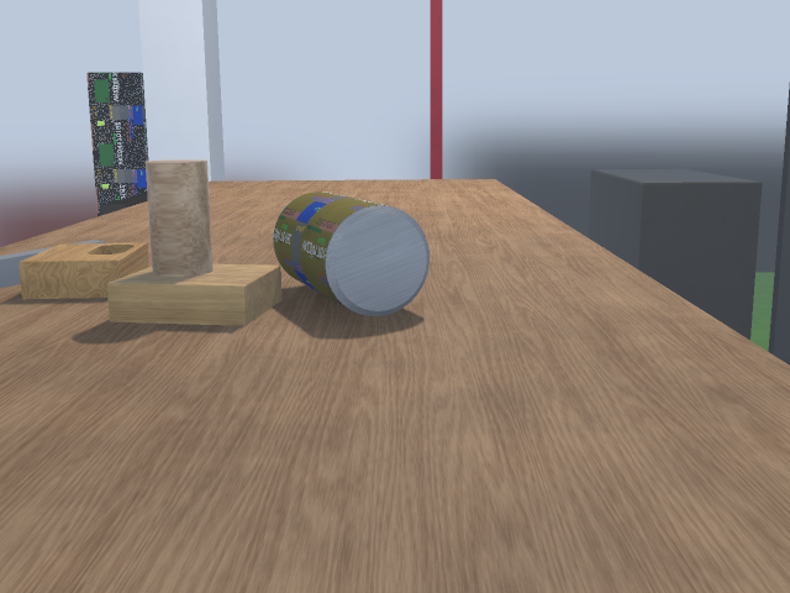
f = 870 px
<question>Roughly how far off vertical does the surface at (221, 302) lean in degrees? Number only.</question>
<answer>0</answer>
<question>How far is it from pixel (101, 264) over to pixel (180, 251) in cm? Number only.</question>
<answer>8.6</answer>
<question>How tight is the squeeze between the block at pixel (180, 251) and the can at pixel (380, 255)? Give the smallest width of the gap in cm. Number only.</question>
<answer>0.8</answer>
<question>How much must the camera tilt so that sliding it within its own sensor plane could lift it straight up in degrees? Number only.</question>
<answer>11</answer>
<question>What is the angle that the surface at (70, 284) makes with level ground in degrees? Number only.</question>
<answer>90</answer>
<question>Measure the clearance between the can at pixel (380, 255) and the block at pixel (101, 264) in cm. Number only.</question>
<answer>10.0</answer>
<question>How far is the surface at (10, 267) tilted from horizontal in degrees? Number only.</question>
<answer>90</answer>
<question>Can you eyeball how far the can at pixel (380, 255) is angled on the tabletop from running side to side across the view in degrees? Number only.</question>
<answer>67</answer>
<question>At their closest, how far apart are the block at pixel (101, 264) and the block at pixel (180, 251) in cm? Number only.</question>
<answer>2.7</answer>
